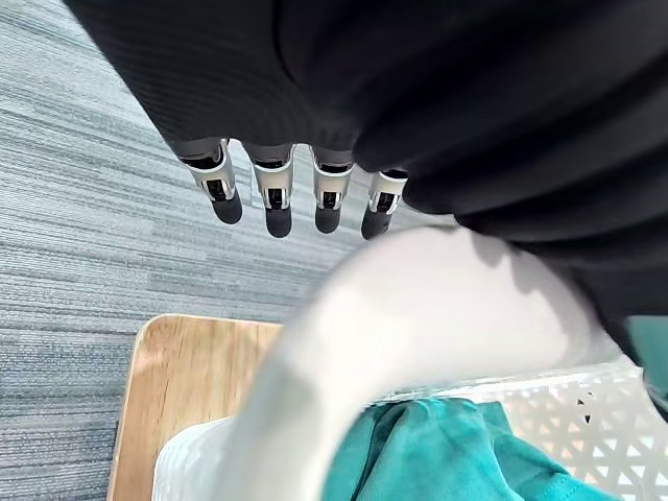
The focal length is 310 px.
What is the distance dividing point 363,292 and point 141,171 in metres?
0.687

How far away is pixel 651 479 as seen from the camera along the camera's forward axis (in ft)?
0.503

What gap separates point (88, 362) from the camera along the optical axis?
0.468m

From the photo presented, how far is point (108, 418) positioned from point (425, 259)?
57.9 cm

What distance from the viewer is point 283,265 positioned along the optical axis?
695 mm

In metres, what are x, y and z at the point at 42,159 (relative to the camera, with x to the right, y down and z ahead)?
(-0.501, -0.169, 0.522)

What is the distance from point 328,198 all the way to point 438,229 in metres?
0.102

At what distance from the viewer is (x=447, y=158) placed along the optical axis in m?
0.062

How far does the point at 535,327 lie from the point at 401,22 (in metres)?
0.069

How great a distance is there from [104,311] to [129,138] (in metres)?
0.339

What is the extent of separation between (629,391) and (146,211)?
68.1cm

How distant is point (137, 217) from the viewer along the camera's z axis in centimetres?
57.1

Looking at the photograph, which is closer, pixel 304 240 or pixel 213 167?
pixel 213 167

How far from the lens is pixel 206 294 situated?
0.590 m

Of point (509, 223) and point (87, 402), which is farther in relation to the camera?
point (87, 402)

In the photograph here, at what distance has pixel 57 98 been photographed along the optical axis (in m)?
0.567

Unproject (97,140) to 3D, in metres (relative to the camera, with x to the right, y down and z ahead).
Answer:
(-0.451, -0.221, 0.580)

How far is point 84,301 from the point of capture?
490mm

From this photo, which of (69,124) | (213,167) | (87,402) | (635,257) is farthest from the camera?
(69,124)

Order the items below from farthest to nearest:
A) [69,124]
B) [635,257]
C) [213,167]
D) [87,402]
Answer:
[69,124] → [87,402] → [213,167] → [635,257]

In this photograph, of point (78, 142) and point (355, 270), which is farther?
point (78, 142)

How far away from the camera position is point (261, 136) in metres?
0.087

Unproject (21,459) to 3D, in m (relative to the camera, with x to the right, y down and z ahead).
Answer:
(-0.417, 0.258, 0.398)
